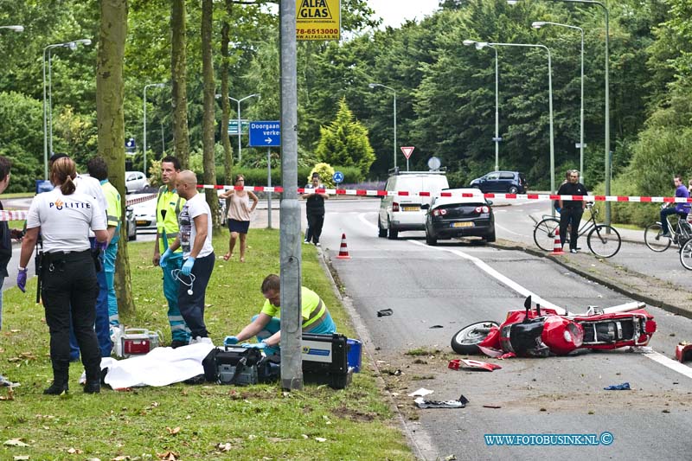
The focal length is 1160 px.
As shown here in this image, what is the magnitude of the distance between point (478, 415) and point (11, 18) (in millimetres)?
50119

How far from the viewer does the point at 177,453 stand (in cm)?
688

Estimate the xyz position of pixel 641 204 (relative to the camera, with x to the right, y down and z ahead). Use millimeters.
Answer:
(10745, -944, 42219)

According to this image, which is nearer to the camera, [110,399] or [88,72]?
[110,399]

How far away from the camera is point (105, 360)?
946 centimetres

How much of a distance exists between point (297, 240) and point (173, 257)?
2.48 m

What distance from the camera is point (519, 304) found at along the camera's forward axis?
55.1 ft

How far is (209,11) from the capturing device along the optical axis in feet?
93.6

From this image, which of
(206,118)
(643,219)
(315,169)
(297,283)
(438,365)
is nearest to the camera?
(297,283)

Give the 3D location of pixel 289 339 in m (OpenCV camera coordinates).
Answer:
(-0.46, 0.88, 9.33)

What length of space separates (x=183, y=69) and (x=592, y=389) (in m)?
16.0

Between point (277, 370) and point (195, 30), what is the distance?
25.5 metres

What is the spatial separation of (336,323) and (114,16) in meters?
4.41

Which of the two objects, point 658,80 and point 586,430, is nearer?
point 586,430

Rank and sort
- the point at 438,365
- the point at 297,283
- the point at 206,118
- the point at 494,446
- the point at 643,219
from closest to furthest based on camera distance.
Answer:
the point at 494,446 → the point at 297,283 → the point at 438,365 → the point at 206,118 → the point at 643,219

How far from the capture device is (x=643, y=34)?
7644cm

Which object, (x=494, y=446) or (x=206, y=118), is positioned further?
(x=206, y=118)

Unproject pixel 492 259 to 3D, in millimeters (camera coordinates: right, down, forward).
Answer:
(3089, 601, 24453)

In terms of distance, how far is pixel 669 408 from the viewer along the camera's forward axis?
29.9ft

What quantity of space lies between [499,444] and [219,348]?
272 centimetres

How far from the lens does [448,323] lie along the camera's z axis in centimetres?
1484

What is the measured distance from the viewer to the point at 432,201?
31.5 meters

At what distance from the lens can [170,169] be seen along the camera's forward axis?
1175 cm
